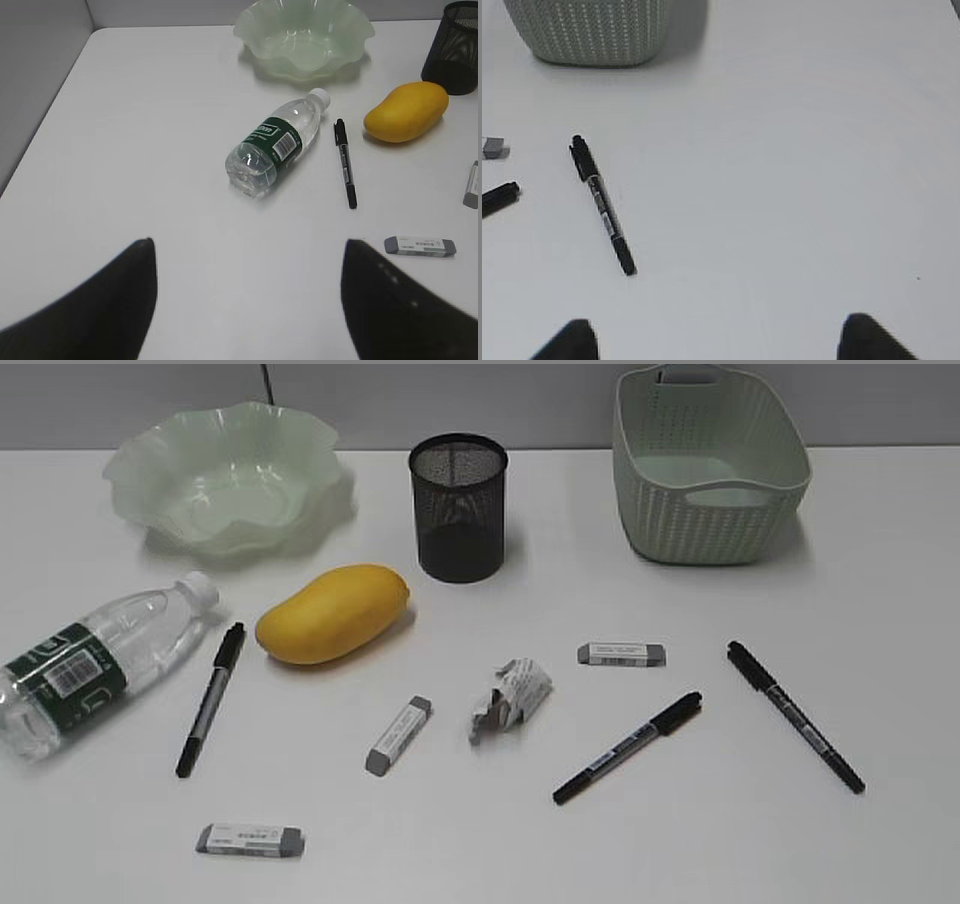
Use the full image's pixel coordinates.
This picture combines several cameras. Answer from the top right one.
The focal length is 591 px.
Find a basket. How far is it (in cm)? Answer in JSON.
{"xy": [593, 16], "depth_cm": 48.1}
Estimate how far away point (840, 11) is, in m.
0.59
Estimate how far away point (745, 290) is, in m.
0.40
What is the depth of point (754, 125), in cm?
49.3
